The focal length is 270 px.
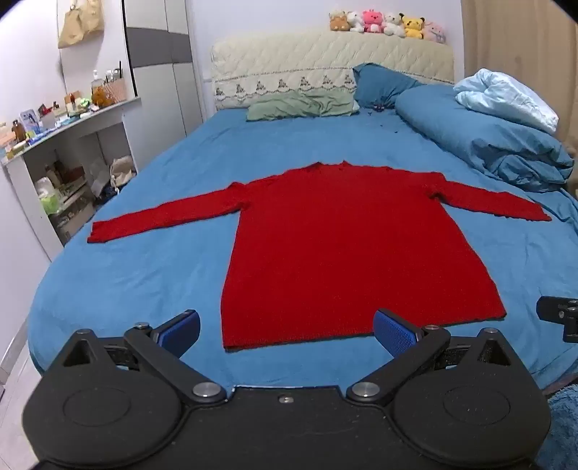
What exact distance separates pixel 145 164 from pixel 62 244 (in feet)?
1.94

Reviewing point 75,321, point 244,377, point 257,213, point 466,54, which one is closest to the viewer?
point 244,377

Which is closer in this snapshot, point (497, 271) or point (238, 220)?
point (497, 271)

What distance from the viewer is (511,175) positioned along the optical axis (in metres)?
0.60

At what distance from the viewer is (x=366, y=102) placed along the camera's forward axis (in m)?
1.48

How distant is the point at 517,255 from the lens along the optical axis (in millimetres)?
396

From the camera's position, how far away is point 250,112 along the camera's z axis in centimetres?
140.8

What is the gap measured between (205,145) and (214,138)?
0.424ft

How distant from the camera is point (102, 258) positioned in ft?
1.61

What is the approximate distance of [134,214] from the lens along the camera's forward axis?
0.61 meters

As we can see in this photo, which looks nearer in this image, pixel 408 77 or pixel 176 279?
pixel 176 279

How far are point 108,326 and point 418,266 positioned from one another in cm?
49.5

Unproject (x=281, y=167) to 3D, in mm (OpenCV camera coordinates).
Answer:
(-13, -246, 774)

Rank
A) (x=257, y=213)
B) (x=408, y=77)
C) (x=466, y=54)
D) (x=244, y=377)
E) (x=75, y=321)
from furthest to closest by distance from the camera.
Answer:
(x=408, y=77) > (x=466, y=54) > (x=257, y=213) > (x=75, y=321) > (x=244, y=377)

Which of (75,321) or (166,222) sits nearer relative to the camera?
(75,321)

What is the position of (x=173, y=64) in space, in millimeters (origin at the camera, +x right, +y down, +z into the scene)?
(-739, -1216, 1341)

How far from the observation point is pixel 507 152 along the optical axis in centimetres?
58.2

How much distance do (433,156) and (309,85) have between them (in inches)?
47.32

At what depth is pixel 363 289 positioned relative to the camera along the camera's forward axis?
0.37 meters

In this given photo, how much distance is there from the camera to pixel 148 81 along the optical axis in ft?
3.65

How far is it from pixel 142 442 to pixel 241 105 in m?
2.05

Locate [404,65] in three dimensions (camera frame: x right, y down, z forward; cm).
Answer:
(83.1, -130.8, 143.4)

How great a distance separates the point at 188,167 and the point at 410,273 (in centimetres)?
78.6
